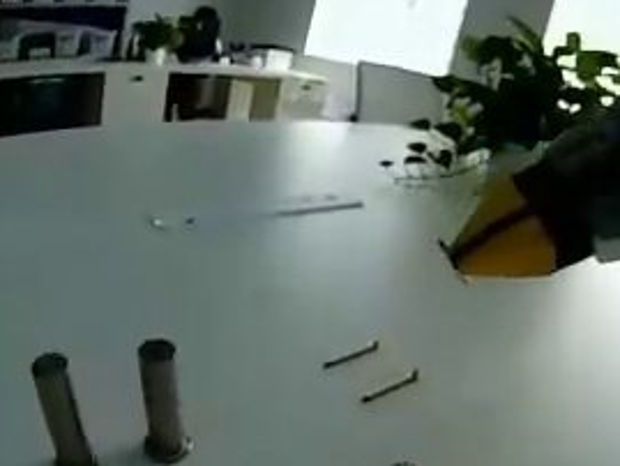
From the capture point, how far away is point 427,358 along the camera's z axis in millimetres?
351

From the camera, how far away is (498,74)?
0.895m

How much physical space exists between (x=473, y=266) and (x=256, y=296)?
22.7cm

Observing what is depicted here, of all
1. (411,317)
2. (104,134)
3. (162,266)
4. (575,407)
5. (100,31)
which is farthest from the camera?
(100,31)

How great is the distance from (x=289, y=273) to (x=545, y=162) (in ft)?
0.919

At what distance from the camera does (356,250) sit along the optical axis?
1.745 ft

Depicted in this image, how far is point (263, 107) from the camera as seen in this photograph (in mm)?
3457

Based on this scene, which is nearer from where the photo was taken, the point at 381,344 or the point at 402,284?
the point at 381,344

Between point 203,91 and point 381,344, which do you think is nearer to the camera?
point 381,344

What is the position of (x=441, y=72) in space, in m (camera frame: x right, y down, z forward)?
(0.857, -1.135, 3.210)

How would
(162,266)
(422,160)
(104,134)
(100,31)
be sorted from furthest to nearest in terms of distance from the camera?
(100,31)
(104,134)
(422,160)
(162,266)

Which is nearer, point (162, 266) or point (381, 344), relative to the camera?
point (381, 344)

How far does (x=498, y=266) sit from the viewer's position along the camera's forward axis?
0.699 ft

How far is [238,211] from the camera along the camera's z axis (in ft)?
1.947

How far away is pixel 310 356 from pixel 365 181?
0.513 meters

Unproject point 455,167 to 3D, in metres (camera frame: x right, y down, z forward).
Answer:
(0.323, -0.153, 1.072)

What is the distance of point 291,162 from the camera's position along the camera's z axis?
2.809 ft

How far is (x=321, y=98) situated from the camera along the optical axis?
3410mm

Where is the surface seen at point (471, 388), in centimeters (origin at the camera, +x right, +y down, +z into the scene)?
(11.3, 11.0, 32.1)

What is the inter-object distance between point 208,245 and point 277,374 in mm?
211

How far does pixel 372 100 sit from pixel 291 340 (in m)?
1.536

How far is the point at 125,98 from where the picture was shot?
268.7 cm

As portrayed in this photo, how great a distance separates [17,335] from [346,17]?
4144 millimetres
